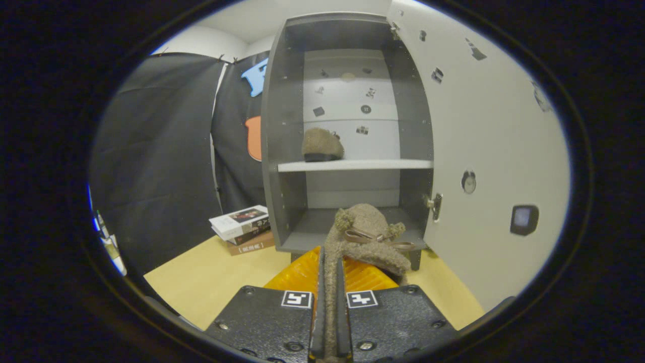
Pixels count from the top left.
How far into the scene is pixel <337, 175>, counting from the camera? About 59.4 cm
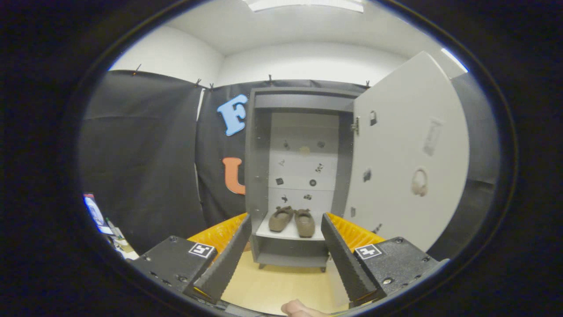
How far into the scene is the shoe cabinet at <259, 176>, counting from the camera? About 59.8 cm
